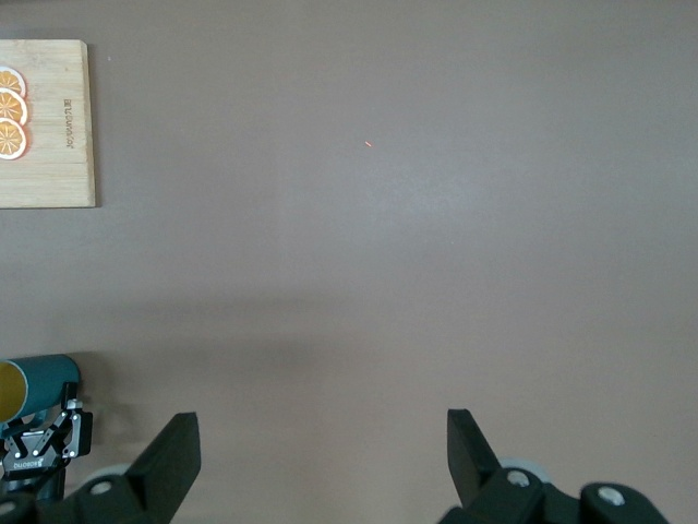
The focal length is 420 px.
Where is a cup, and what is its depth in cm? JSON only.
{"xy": [38, 379], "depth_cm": 57.3}
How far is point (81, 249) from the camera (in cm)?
63.5
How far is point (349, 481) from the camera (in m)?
0.667
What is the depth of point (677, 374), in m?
0.657
